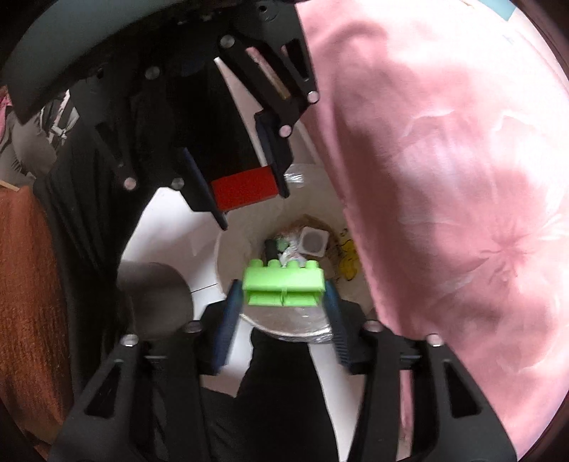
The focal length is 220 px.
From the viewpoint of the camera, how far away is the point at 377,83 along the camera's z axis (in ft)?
0.305

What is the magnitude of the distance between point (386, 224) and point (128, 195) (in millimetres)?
291

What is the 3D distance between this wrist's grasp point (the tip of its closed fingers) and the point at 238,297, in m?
0.039

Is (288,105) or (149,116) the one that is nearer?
(149,116)

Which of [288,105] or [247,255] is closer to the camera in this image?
[288,105]

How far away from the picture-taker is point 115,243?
0.805 ft

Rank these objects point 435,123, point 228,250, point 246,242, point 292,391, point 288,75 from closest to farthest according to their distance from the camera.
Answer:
1. point 435,123
2. point 288,75
3. point 292,391
4. point 228,250
5. point 246,242

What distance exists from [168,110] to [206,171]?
0.251m

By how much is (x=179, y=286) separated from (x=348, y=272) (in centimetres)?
44.7

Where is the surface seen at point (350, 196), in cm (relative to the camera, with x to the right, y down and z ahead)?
(5.3, -2.8, 16.2)

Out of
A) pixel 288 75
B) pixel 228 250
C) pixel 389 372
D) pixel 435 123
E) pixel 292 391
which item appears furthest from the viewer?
pixel 228 250

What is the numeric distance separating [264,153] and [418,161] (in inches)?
3.57

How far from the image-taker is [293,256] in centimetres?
52.0

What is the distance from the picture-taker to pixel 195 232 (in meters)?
0.620

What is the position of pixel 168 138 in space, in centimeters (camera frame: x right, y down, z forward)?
(-5.7, -4.8, 9.1)

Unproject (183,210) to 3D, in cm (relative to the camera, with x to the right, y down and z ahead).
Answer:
(-31.1, -7.2, 63.9)

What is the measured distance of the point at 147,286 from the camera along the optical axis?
0.433 metres

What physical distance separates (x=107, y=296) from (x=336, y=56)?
0.379 metres

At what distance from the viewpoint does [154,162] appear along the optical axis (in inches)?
3.74

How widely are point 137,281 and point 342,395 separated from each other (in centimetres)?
62.0

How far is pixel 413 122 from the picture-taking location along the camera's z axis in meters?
0.086

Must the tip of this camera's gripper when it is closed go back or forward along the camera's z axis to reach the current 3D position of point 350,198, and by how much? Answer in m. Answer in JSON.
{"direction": "forward", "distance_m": 0.034}

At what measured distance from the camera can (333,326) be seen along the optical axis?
0.273 ft

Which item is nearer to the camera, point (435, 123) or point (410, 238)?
point (435, 123)

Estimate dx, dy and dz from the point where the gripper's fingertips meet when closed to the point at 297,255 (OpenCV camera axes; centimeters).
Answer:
(3.4, 1.7, 39.0)

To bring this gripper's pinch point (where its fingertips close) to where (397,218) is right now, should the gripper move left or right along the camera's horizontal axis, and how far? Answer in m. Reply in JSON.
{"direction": "right", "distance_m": 0.067}

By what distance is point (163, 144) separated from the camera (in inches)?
3.60
